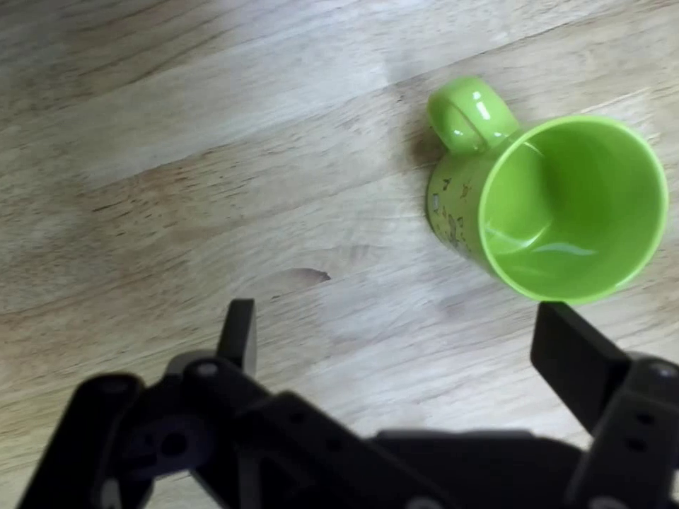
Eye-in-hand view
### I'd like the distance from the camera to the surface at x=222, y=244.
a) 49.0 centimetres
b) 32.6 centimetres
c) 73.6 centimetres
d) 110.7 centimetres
b)

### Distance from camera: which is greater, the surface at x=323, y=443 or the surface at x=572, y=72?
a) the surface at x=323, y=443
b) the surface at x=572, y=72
b)

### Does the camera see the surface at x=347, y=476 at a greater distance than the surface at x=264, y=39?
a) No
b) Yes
a)

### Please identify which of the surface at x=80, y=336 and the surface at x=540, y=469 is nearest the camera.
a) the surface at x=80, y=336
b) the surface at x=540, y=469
b)

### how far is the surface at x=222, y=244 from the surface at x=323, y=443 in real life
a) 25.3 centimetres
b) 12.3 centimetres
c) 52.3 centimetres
a)

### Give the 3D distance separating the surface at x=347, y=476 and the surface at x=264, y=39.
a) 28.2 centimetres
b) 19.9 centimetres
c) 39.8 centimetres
a)

